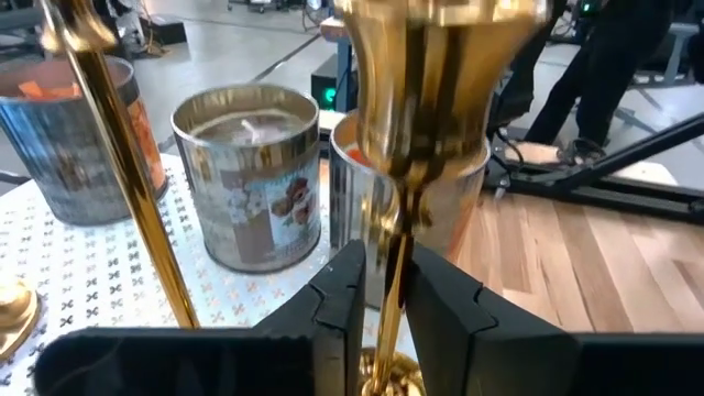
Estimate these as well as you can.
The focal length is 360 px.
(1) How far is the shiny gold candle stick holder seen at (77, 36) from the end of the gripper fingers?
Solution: 9 centimetres, roughly.
